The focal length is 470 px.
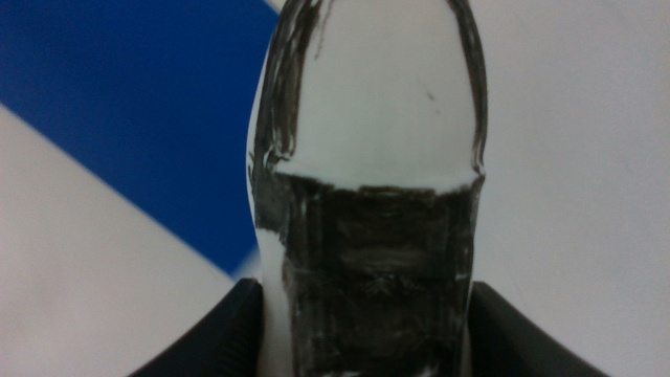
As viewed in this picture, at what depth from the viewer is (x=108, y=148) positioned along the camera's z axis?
0.209m

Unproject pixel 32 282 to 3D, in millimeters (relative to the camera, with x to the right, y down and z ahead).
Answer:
(-137, 42, 220)

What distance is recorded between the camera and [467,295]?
107 millimetres

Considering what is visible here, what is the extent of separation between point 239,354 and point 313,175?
3.9 centimetres

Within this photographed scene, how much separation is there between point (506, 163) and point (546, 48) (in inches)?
2.11

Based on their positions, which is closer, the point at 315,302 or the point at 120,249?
the point at 315,302

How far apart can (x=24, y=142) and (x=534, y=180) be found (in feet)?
0.761

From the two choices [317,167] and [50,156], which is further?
[50,156]

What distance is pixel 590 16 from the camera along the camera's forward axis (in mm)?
210

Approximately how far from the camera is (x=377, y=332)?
0.286ft

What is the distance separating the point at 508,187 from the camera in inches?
8.89

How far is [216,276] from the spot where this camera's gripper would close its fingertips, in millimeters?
121

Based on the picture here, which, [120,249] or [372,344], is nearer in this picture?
[372,344]

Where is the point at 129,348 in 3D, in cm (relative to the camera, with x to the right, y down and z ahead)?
(-9.7, 7.6, 23.1)

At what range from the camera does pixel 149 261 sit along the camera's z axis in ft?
0.728

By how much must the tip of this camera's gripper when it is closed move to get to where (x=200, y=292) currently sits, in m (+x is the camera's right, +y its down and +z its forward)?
(-0.068, 0.016, 0.106)

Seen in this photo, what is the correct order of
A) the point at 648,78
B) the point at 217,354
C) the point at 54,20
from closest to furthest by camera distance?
the point at 217,354
the point at 54,20
the point at 648,78

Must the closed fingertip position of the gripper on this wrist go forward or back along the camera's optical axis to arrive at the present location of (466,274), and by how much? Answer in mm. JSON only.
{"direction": "forward", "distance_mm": 110}

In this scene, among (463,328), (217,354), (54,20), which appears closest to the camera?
(217,354)

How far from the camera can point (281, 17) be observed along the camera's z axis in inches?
7.93

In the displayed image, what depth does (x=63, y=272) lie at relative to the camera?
220 millimetres

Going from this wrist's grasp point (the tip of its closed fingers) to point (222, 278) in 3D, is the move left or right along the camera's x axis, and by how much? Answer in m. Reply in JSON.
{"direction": "left", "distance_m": 0.057}

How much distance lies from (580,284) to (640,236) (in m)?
0.038

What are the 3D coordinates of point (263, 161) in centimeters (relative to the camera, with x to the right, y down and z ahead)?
(-1.3, -0.6, 9.4)

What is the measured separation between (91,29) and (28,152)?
61 millimetres

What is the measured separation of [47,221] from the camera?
8.45 inches

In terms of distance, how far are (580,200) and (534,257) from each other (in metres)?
0.035
